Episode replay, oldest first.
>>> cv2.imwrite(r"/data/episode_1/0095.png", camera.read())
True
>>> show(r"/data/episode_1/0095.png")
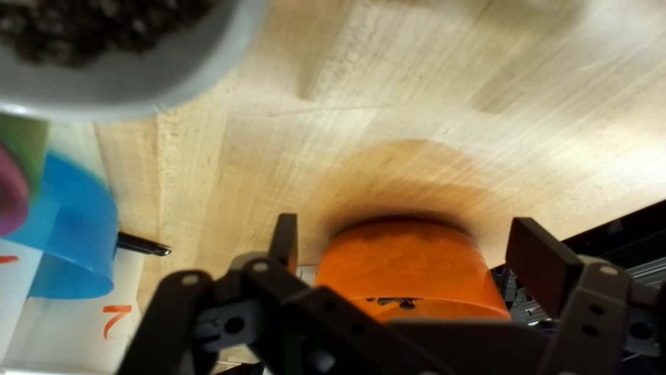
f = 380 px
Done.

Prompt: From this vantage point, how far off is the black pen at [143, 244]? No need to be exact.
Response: 27 centimetres.

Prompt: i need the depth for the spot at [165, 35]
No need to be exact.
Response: Roughly 7 centimetres.

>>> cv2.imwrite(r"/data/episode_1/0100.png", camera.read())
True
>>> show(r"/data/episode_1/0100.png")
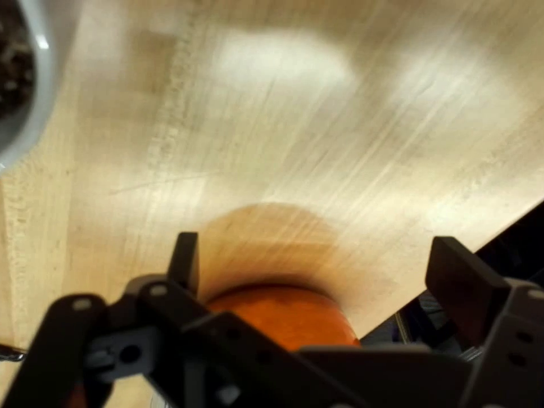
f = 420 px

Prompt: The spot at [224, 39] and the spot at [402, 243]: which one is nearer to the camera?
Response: The spot at [224, 39].

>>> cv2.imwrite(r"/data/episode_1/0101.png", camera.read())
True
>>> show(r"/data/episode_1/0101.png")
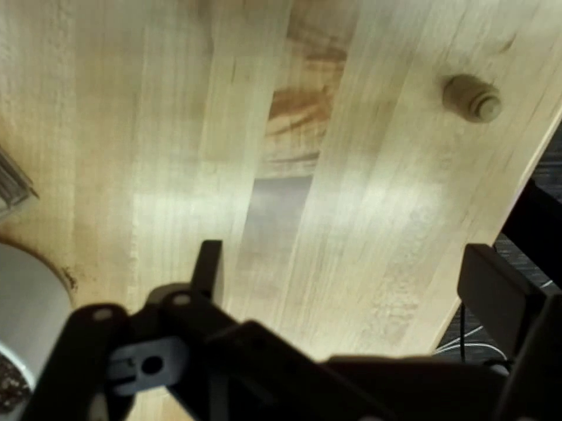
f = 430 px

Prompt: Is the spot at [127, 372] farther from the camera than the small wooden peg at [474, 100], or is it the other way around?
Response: The small wooden peg at [474, 100], by depth.

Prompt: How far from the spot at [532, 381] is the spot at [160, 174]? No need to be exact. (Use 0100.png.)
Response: Roughly 14 centimetres.

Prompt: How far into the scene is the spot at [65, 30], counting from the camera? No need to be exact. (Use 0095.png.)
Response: 8 centimetres from the camera.

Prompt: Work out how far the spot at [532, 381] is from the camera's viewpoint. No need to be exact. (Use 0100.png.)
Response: It's 8 centimetres away.

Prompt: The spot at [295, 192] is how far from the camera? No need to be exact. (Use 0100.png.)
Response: I'd say 18 centimetres.

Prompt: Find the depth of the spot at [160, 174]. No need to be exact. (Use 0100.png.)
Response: Looks like 17 centimetres.

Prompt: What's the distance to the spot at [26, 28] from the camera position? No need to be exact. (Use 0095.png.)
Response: That's 8 centimetres.

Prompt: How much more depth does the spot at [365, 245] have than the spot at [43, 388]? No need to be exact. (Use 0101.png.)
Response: By about 14 centimetres.

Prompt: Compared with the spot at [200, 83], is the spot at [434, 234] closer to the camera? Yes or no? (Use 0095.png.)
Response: no

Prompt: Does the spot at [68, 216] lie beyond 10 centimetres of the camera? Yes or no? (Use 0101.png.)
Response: yes

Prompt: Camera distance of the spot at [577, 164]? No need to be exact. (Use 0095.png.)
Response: The depth is 16 centimetres.

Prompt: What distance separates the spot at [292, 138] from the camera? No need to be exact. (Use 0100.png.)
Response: 16 centimetres.

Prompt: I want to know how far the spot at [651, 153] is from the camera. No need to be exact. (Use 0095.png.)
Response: Somewhere near 16 centimetres.

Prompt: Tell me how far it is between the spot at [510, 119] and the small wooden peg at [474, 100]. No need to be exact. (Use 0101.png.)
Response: About 4 centimetres apart.

